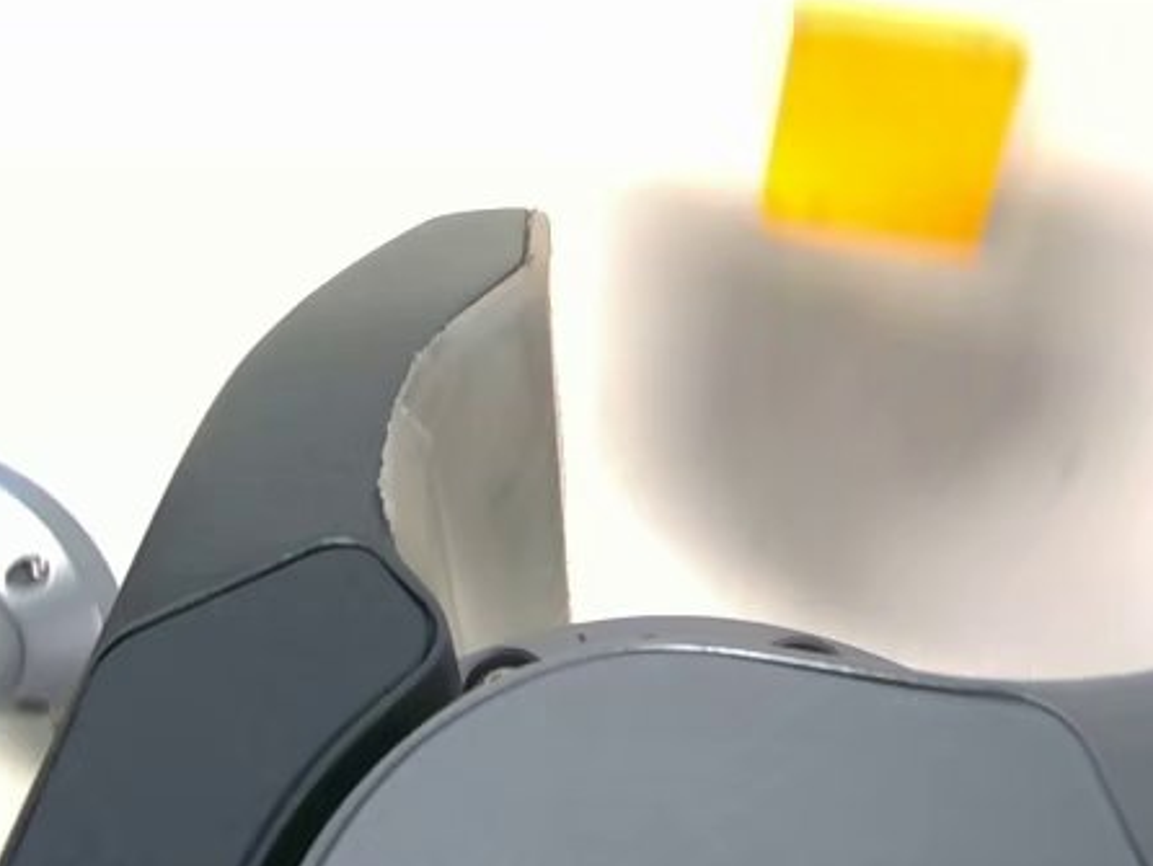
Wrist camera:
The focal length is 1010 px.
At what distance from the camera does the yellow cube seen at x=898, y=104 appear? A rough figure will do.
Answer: Approx. 9 inches
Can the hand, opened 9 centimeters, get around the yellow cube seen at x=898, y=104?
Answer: Yes
